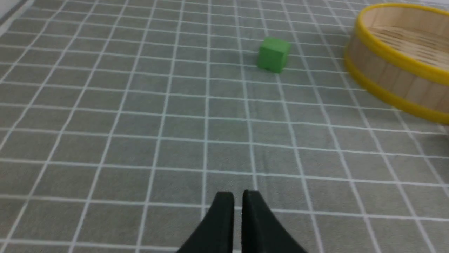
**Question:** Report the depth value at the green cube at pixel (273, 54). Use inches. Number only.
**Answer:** 16.2

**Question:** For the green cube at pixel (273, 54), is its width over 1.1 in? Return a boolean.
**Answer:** true

